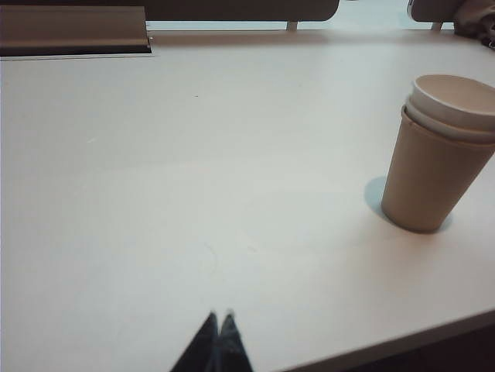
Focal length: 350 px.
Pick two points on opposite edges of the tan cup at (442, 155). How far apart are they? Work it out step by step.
Physical span: about 12.9 cm
Opposite edges: (425, 231), (460, 78)
Apparent span = sqrt((460 - 425)^2 + (231 - 78)^2) = 157 px
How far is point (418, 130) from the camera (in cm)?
25.8
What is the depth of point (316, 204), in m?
0.324
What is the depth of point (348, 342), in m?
0.220
